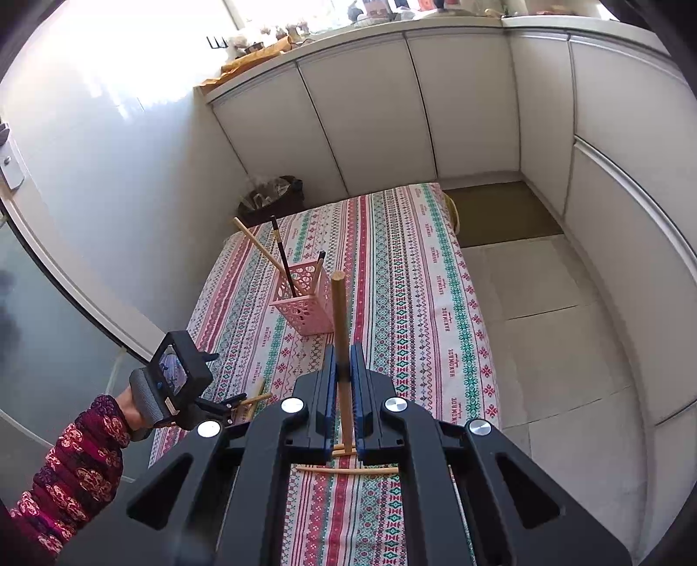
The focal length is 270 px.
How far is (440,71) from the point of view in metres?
0.68

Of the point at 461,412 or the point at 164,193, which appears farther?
the point at 164,193

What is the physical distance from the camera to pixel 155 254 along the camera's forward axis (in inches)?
23.69

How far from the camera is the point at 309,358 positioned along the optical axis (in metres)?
0.41

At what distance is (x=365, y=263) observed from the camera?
0.51 meters

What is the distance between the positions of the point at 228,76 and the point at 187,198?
522 mm

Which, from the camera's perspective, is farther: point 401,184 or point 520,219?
point 401,184

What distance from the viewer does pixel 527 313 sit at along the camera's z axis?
63.2 cm

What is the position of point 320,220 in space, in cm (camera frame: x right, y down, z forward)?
(-5.9, -16.7, 64.5)

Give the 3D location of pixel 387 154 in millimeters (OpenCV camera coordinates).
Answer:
(175, -539, 977)

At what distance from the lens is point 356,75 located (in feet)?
2.40

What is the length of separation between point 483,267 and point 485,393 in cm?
60.4

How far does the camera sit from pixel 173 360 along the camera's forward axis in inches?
10.77

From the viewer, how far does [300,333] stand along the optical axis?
0.44 m

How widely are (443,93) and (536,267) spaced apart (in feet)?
2.29

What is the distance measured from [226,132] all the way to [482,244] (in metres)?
1.10

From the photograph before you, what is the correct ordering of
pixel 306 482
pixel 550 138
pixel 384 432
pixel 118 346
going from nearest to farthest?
pixel 384 432 < pixel 306 482 < pixel 118 346 < pixel 550 138
